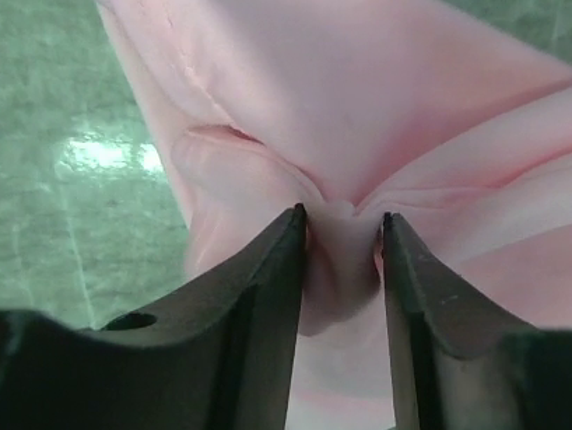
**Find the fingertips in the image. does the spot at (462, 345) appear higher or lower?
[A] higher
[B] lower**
[B] lower

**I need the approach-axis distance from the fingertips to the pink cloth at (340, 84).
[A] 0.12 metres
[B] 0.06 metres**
[B] 0.06 metres

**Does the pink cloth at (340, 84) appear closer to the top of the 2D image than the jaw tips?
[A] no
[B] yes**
[B] yes

